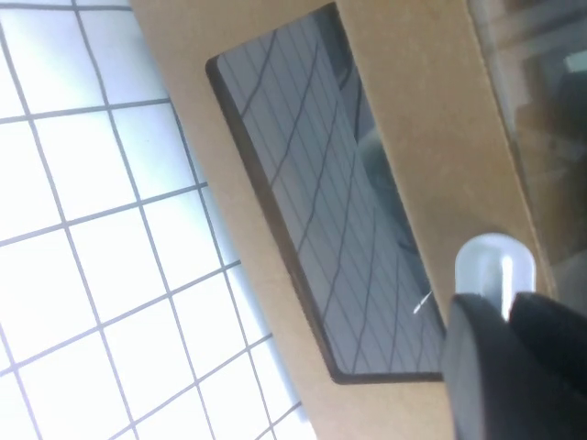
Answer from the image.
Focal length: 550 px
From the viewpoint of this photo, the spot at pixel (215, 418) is 0.30m away.
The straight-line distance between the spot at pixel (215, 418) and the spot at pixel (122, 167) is 0.14m.
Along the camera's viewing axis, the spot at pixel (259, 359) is 0.33m out.
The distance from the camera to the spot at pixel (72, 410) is 0.24m.
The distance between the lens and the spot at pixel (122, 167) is 0.28m.
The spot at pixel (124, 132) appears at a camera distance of 0.29m.
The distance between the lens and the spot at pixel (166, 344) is 0.28m.
